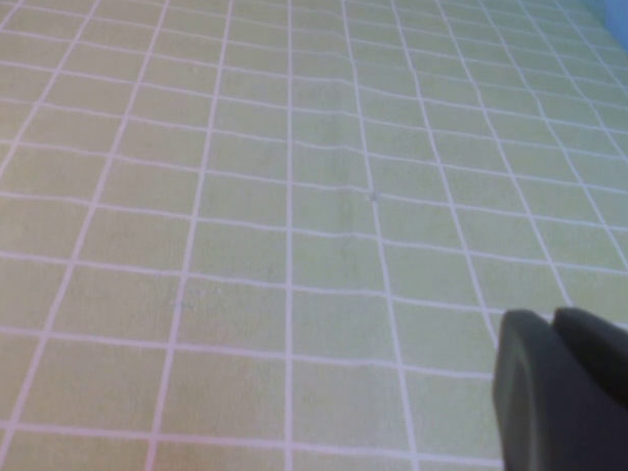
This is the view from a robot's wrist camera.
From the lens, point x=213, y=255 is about thirty-four centimetres away.
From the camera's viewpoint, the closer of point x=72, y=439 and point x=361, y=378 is point x=72, y=439.
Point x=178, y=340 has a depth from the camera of thirty centimetres.
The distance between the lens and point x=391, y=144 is forty-four centimetres.
